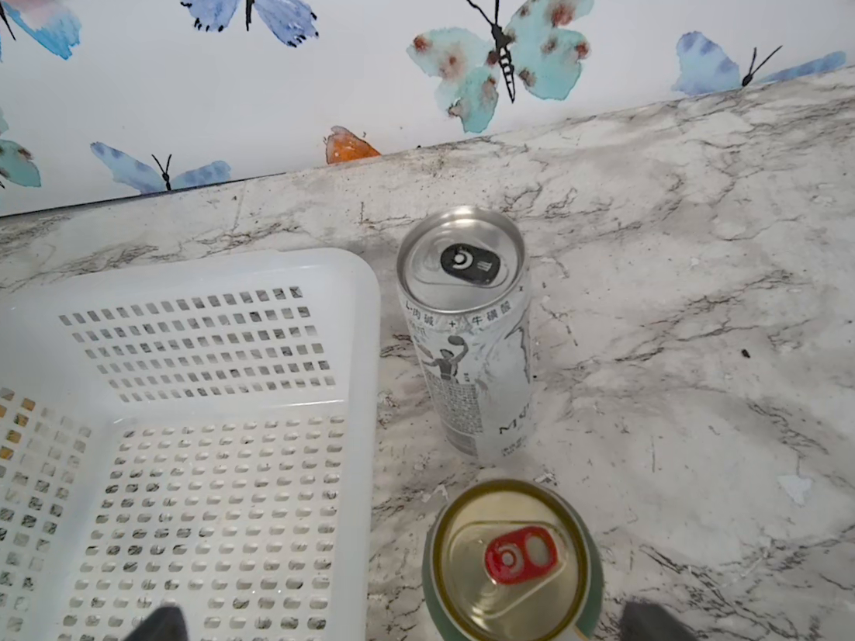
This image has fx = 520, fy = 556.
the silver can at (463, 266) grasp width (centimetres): 4.8
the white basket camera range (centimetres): 36.5
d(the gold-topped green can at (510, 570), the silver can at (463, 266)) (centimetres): 10.8
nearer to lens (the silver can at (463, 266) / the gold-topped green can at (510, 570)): gold-topped green can
